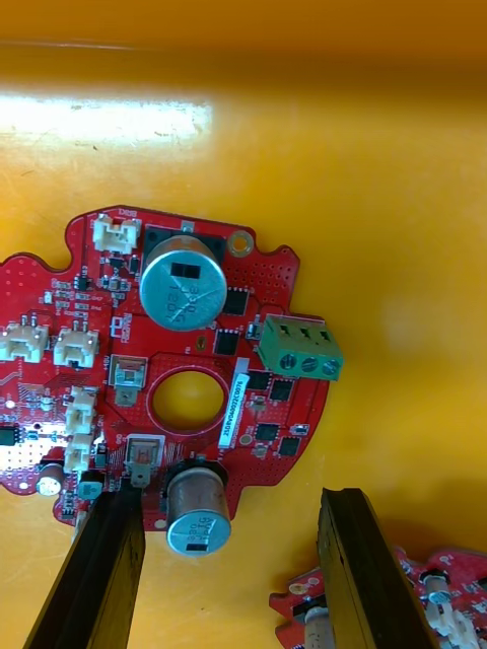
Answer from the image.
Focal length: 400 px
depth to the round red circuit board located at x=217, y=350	98 mm.
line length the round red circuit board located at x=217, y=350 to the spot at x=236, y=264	22 mm.
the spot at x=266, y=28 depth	80 mm.
